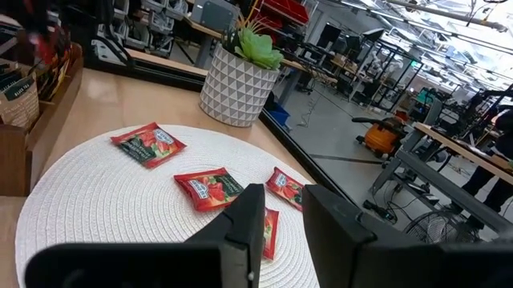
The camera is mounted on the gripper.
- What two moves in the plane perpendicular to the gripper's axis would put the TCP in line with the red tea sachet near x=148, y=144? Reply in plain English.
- The in-plane displacement from the gripper axis to the red tea sachet near x=148, y=144 amounts to 153 millimetres left and 60 millimetres down.
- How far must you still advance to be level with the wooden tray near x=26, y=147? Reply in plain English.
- Only counting the approach direction, the wooden tray near x=26, y=147 is forward of the fingertip plane by 86 millimetres.
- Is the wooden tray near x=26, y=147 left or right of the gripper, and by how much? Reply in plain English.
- The lateral move that lines the hand up with the wooden tray near x=26, y=147 is 188 millimetres left.
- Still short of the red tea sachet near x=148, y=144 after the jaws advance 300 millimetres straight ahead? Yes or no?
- No
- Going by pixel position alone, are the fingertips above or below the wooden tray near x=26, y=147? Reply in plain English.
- In the picture, the fingertips are below the wooden tray near x=26, y=147.
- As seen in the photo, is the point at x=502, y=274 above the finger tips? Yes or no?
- No.
